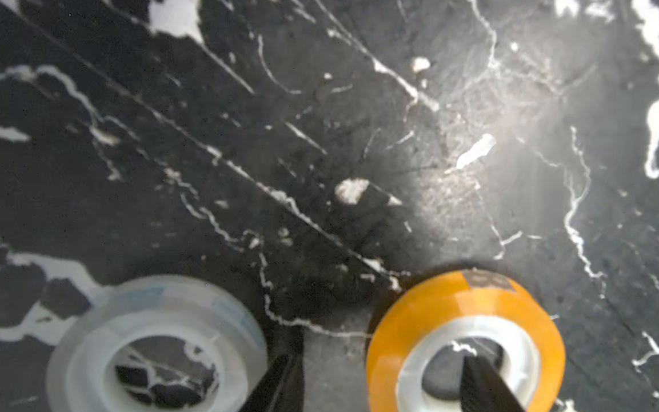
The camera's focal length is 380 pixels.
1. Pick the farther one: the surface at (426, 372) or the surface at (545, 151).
the surface at (426, 372)
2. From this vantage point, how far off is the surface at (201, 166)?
0.089m
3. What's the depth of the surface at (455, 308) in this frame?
0.096m
